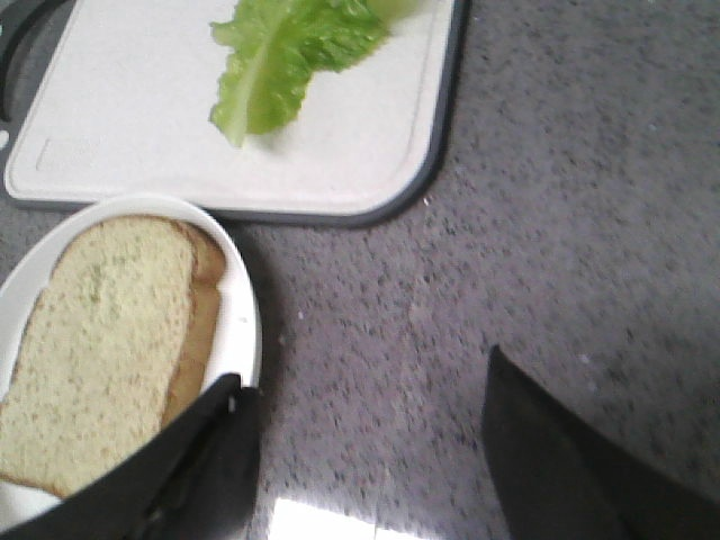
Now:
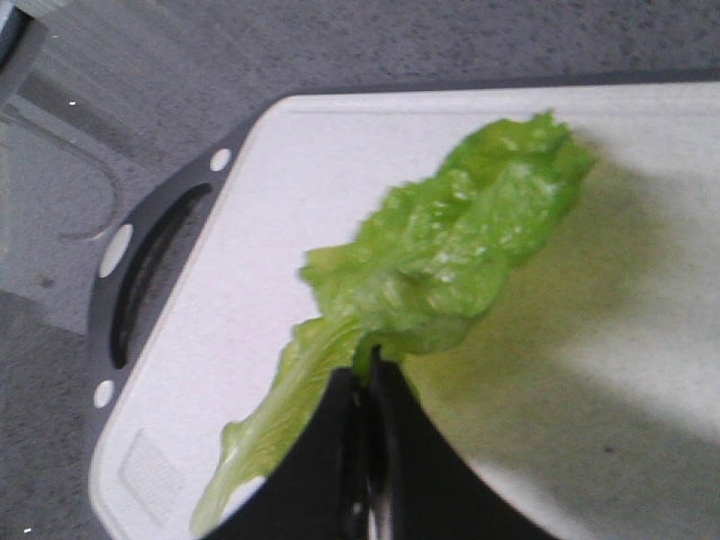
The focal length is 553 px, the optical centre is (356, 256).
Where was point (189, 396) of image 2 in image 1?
[90, 102]
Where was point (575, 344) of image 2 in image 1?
out of view
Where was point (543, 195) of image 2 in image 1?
out of view
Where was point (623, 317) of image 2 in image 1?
out of view
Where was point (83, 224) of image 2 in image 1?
out of view
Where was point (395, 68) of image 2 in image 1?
out of view
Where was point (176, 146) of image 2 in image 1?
out of view
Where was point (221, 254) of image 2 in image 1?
[91, 26]
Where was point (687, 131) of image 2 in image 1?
out of view
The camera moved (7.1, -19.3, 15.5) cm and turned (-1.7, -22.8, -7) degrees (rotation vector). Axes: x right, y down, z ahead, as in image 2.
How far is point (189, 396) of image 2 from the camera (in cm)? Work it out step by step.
Same point in image 1: (90, 102)
Lens distortion: small
With the camera's turn undone = (90, 102) rotated by (1.7, 22.8, 7) degrees = (346, 83)
Shift in y = 83 - 396 = -313 px
Pixels from centre = 83 - 256 = -173 px
Depth = (focal length × move down - pixels from centre × move ahead) / shift = (553 × (-19.3) - (-173) × 15.5) / (-313) = (-10672.9 - (-2681.5)) / (-313) = -7991.4 / (-313) = 25.5 cm
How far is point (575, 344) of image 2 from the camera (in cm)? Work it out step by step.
Same point in image 1: out of view, so can't triangulate
Depth by eye ≈ 15.7 cm
